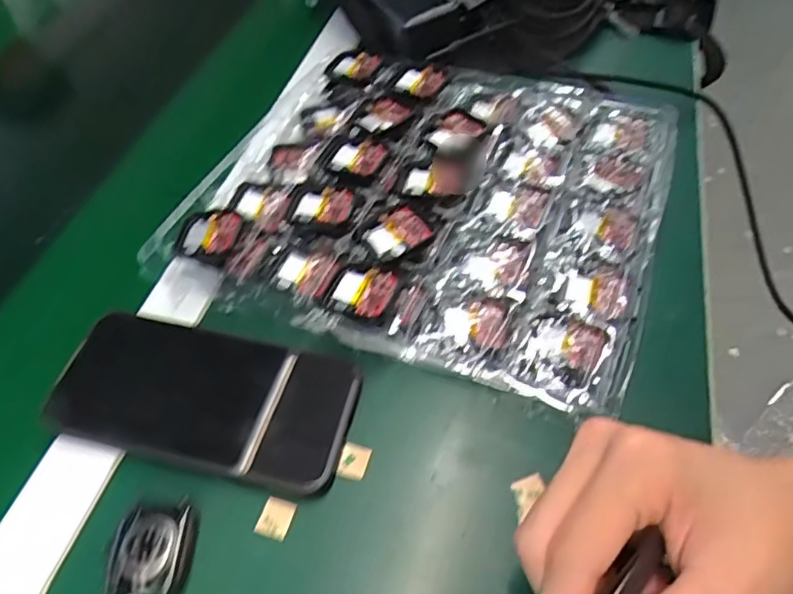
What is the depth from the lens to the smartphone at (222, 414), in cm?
31.7
